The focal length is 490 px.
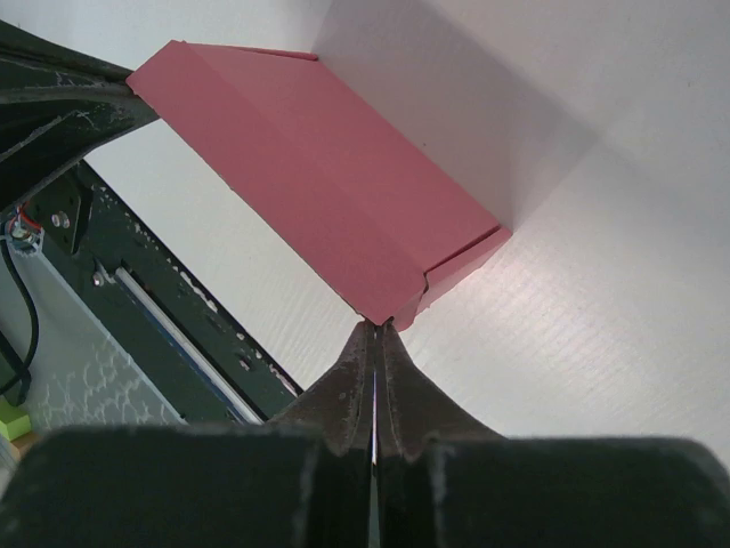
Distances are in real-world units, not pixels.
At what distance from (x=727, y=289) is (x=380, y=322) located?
131 millimetres

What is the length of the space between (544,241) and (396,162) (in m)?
0.070

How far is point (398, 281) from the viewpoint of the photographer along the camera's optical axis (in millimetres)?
146

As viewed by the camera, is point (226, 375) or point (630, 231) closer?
point (630, 231)

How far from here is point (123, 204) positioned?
36.2cm

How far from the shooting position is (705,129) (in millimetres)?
162

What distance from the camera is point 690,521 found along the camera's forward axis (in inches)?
1.14

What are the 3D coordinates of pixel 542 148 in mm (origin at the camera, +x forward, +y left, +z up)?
(192, -70, 50)

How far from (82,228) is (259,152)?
0.982 feet

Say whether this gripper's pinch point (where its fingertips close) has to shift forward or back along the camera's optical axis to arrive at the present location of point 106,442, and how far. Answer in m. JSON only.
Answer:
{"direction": "back", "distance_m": 0.117}

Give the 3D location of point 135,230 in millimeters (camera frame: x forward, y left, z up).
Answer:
(361, 166, 32)

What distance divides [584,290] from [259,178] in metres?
0.137

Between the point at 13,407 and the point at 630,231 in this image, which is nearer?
the point at 630,231

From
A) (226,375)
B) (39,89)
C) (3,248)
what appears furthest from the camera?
(3,248)

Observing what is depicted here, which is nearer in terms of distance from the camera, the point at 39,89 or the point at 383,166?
the point at 39,89

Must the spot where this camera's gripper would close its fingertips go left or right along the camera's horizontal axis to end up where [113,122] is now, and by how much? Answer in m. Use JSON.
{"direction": "left", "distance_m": 0.092}

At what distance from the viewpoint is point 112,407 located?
462 millimetres

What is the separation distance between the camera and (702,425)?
190 millimetres

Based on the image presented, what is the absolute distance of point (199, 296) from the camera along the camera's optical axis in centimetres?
34.2

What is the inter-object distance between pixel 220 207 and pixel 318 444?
28.9 centimetres

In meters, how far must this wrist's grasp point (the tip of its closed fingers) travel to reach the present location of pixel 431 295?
0.023

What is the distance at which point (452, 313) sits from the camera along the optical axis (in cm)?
23.9

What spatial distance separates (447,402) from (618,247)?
0.135 metres

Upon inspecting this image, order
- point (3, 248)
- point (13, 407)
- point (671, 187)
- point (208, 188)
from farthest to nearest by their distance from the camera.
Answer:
point (13, 407)
point (3, 248)
point (208, 188)
point (671, 187)

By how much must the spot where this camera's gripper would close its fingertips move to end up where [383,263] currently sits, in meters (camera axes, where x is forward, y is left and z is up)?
(-0.001, -0.002, 0.020)

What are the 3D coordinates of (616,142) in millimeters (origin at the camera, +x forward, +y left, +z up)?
(178, -93, 49)

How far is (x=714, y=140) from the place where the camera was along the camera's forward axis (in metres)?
0.161
